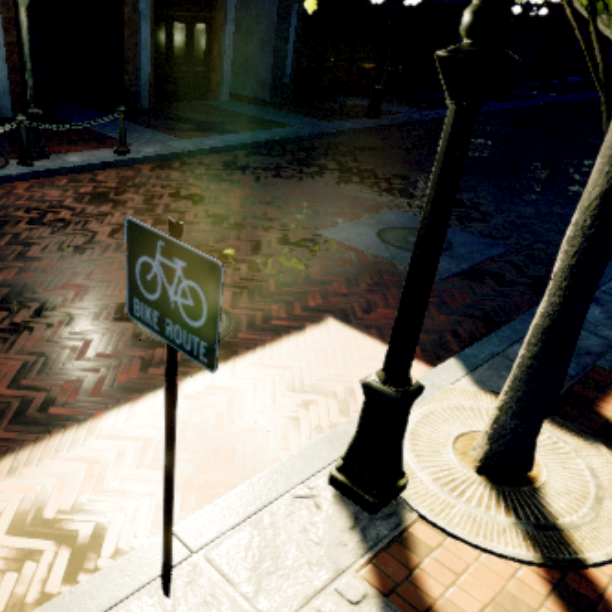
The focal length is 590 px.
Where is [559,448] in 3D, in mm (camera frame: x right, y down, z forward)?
(1867, 1083, 4684)

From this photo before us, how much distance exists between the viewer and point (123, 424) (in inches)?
171

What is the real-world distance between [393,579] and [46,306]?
4.34 meters

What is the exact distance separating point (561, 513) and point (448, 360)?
73.9 inches

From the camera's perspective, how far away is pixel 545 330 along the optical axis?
370 centimetres

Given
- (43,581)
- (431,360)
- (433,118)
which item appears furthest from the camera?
(433,118)

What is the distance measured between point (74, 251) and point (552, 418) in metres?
5.59

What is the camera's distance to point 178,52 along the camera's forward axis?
17.0m

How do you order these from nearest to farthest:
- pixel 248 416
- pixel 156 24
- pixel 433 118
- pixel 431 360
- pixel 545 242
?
1. pixel 248 416
2. pixel 431 360
3. pixel 545 242
4. pixel 156 24
5. pixel 433 118

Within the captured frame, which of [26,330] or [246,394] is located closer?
[246,394]

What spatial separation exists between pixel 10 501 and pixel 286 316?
11.5 feet

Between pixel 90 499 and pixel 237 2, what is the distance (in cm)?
1901

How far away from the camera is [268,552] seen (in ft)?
10.9

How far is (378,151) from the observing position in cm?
1453

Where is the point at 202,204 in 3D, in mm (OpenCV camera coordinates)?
(-1711, -1633, 9486)

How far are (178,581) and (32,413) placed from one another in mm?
2032

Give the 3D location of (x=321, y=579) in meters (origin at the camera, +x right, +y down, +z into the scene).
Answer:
(0.08, 1.54, 3.23)

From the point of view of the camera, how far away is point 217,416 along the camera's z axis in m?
4.62

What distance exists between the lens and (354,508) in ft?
12.4

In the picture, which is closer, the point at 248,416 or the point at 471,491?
the point at 471,491

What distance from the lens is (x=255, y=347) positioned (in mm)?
5686

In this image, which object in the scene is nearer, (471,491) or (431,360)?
(471,491)

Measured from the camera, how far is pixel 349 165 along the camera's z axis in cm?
1290
